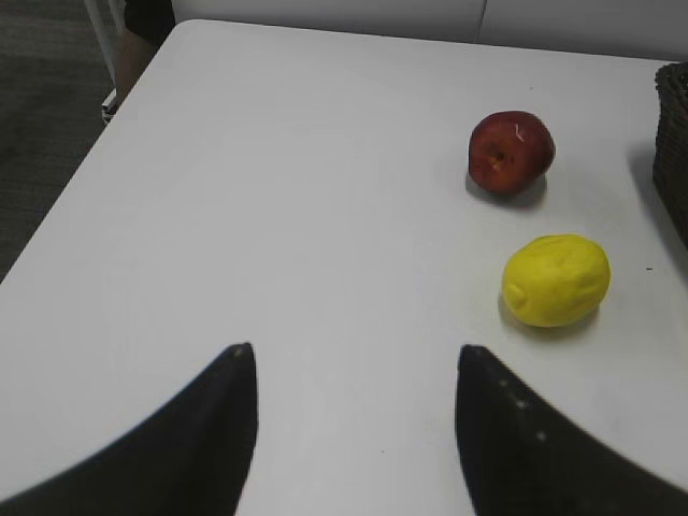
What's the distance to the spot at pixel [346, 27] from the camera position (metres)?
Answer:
0.639 m
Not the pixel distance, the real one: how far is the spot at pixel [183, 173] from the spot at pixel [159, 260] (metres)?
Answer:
0.096 m
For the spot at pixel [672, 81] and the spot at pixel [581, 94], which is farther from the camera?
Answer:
the spot at pixel [581, 94]
